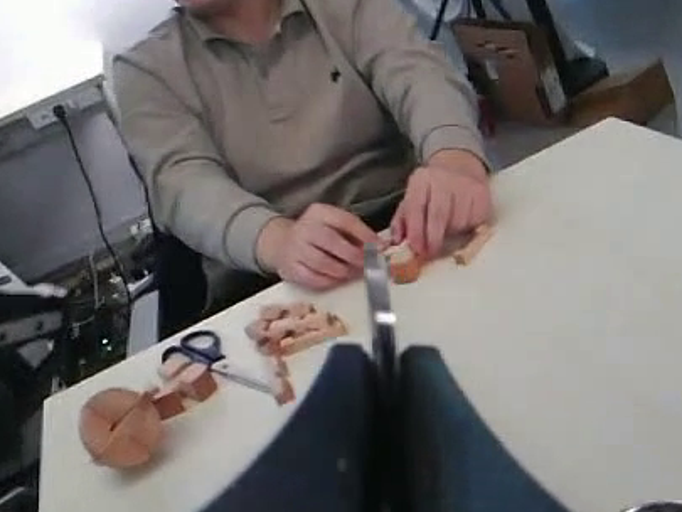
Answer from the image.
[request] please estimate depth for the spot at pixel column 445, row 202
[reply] 31.7 inches
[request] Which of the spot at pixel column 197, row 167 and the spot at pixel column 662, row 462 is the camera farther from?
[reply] the spot at pixel column 197, row 167
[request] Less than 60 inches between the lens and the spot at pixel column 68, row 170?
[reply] no
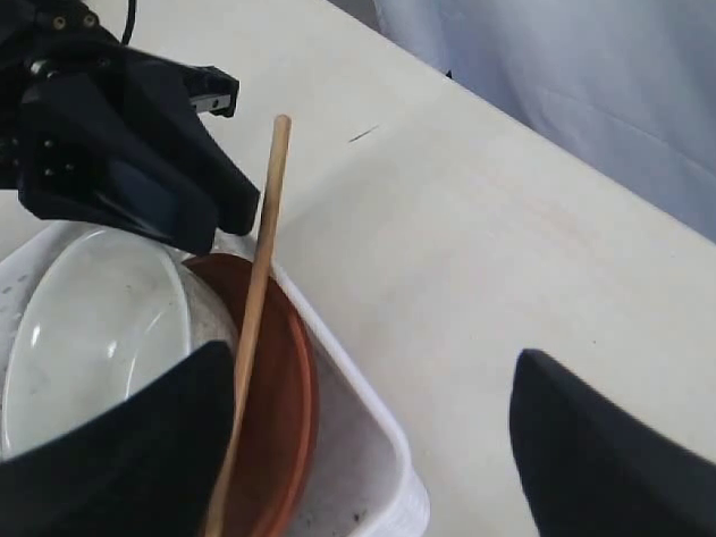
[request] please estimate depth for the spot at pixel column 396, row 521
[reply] 7.7 inches
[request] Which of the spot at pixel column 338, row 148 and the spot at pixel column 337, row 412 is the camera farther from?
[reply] the spot at pixel column 338, row 148
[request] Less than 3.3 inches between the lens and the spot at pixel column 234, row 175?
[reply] no
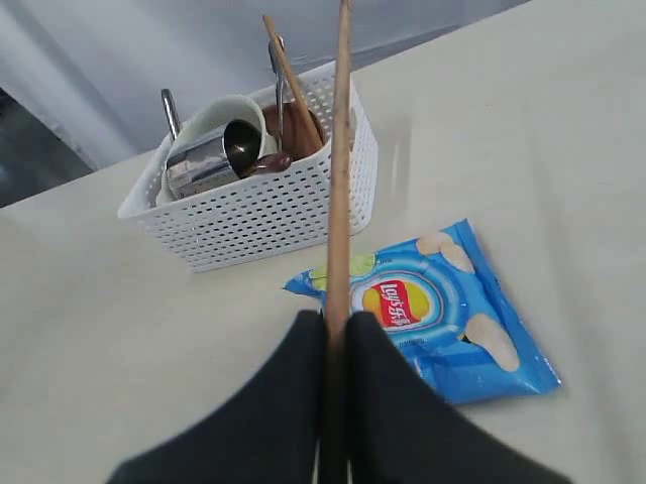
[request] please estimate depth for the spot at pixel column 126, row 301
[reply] 20.2 inches
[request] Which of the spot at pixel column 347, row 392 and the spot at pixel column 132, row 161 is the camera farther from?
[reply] the spot at pixel column 132, row 161
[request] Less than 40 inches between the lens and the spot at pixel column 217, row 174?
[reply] yes
